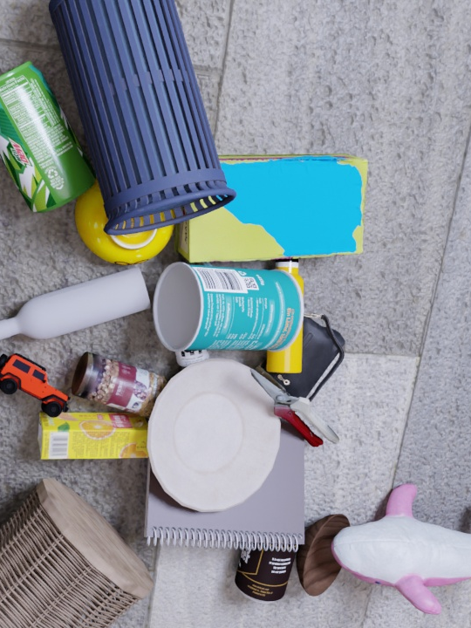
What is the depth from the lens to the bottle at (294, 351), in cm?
98.8
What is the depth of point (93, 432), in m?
0.973
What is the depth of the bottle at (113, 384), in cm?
98.3
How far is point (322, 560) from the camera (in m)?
1.102
